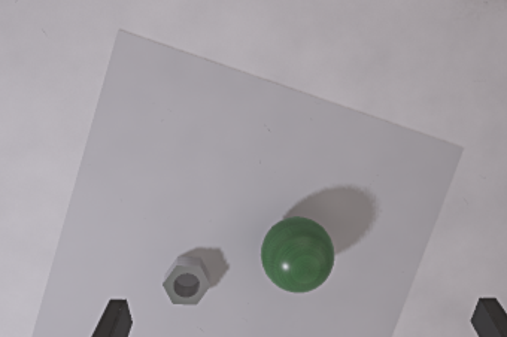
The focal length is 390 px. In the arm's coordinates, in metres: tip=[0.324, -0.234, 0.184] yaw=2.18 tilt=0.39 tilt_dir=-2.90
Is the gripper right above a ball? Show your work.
Ball: pixel (297, 254)
Where the gripper would land: (244, 169)
Offset right in the picture ≈ 0.032 m
Offset up in the picture ≈ -0.050 m
Picture right, in the arm's axes = (cos(yaw), sin(yaw)) = (cos(2.18), sin(2.18)) = (-0.572, 0.820)
Picture up, in the arm's axes = (-sin(yaw), cos(yaw)) = (-0.820, -0.572)
Move = offset right × picture right + offset up × picture up = 0.032 × (-0.572, 0.820) + (-0.050) × (-0.820, -0.572) = (0.023, 0.055) m
Goal = tip + move = (0.324, -0.234) + (0.023, 0.055) = (0.347, -0.179) m
Distance to move = √(0.023² + 0.055²) = 0.060 m
Lined up (within 0.02 m)? 0.060 ≥ 0.02, so no
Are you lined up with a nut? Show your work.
Nut: pixel (187, 291)
Where the gripper would land: (244, 169)
Offset right in the picture ≈ -0.049 m
Offset up in the picture ≈ -0.096 m
Picture right, in the arm's axes = (cos(yaw), sin(yaw)) = (cos(2.18), sin(2.18)) = (-0.572, 0.820)
Picture up, in the arm's axes = (-sin(yaw), cos(yaw)) = (-0.820, -0.572)
Move = offset right × picture right + offset up × picture up = -0.049 × (-0.572, 0.820) + (-0.096) × (-0.820, -0.572) = (0.107, 0.015) m
Goal = tip + move = (0.324, -0.234) + (0.107, 0.015) = (0.431, -0.219) m
Distance to move = √(0.107² + 0.015²) = 0.108 m
Lined up (within 0.02 m)? 0.108 ≥ 0.02, so no
